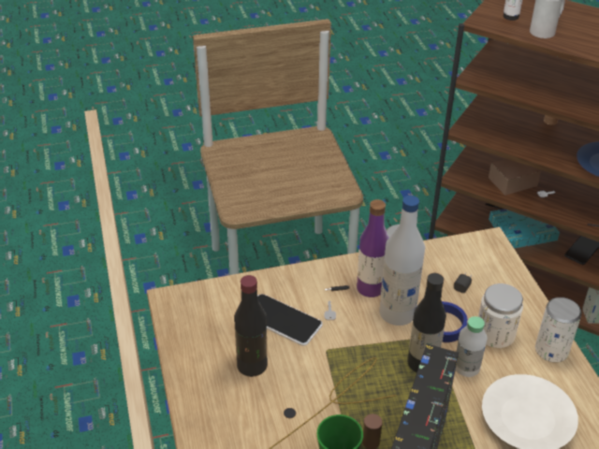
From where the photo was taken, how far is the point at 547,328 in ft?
5.520

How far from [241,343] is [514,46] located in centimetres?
155.5

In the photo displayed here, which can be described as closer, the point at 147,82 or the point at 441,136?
the point at 441,136

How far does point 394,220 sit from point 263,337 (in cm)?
170.7

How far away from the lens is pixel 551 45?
237.6cm

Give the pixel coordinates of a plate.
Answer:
(530, 412)

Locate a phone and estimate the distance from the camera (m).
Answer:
(289, 321), 1.793 m

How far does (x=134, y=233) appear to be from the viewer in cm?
321.0

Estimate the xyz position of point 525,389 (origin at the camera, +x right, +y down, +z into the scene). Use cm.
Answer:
(42.8, 31.3, 166.6)

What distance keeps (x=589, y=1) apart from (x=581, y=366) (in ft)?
11.029

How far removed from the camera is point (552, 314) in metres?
1.658

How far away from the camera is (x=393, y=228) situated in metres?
1.856

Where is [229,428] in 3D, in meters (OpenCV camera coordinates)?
(-0.127, 0.373, 1.604)

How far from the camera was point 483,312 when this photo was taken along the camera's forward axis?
171.8 centimetres

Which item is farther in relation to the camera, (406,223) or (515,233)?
(515,233)

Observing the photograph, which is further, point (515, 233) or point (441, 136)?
point (441, 136)

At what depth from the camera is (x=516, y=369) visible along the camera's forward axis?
5.626ft

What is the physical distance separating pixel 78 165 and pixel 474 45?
1979 mm

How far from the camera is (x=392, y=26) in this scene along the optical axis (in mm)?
4381
